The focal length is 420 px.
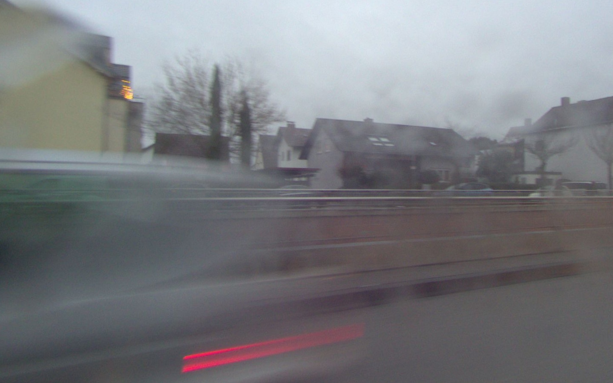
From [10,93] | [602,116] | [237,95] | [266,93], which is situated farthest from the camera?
[602,116]

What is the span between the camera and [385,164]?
42430mm

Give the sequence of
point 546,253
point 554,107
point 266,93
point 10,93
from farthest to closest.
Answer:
point 554,107, point 266,93, point 10,93, point 546,253

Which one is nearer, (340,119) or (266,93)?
(266,93)

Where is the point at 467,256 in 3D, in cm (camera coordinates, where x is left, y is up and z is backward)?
(-268, -105, -688)

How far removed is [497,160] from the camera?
40196 mm

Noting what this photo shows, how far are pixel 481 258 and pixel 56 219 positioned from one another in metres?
6.67

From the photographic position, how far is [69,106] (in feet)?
67.6

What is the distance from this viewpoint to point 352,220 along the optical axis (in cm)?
223

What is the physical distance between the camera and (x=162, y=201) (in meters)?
1.96

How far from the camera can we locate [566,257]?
7.48 m

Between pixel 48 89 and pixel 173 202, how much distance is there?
21960 mm

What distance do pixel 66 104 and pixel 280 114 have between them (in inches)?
464

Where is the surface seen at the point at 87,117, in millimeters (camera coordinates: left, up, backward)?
(10450, 3455, -20957)

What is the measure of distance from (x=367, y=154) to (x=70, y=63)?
83.4 ft

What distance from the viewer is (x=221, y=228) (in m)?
2.49

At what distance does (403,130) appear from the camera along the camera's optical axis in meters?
45.8

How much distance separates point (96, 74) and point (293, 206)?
21.8 m

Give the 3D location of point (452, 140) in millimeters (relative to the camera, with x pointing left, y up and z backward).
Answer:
(-7257, 2425, -20330)

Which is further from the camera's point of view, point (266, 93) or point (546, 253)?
point (266, 93)

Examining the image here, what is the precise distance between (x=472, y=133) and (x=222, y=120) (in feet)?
52.8

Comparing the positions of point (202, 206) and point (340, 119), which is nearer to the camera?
point (202, 206)

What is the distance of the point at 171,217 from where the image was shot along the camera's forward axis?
1.92 m
